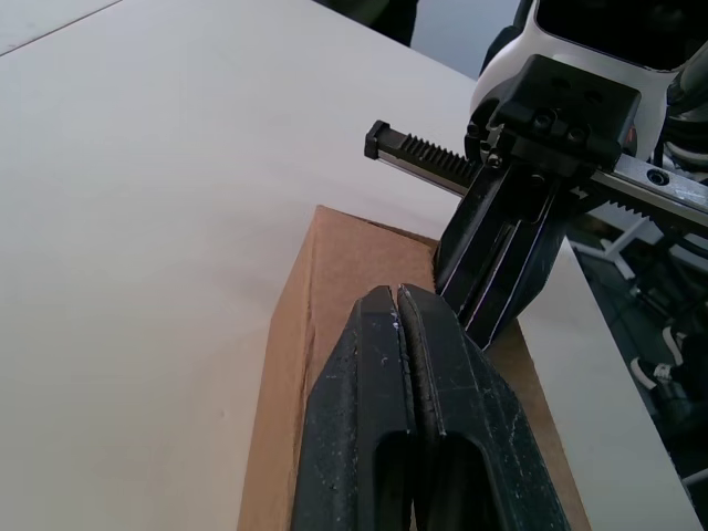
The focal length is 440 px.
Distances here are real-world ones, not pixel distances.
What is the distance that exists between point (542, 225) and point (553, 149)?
0.071 ft

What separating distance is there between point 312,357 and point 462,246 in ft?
0.181

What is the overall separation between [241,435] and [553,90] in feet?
0.494

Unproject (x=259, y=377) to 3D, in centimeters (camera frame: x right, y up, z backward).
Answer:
(-3.7, -4.5, -17.0)

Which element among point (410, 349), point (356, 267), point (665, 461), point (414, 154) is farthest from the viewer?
point (665, 461)

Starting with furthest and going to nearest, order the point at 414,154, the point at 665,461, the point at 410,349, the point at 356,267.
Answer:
the point at 665,461 > the point at 414,154 > the point at 356,267 > the point at 410,349

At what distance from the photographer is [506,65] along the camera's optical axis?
141mm

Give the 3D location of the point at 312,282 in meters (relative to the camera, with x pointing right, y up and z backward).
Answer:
(-0.010, -0.005, -0.111)

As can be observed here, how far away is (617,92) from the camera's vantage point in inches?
5.15

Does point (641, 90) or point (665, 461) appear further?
point (665, 461)

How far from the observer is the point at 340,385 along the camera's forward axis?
0.213ft

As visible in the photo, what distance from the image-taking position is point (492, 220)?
12.4 centimetres

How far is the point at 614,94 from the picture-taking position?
5.12 inches

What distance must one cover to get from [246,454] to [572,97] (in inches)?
6.05

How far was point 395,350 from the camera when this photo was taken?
0.069 meters

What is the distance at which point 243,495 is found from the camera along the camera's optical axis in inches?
5.33

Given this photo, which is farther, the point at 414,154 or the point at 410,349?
the point at 414,154

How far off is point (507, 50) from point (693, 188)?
7.2cm

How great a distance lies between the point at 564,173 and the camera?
124mm

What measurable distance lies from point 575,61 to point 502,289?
0.081 meters

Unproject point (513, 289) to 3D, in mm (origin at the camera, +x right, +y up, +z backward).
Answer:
(43, -7, -116)

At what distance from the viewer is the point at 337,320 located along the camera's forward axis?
104 millimetres
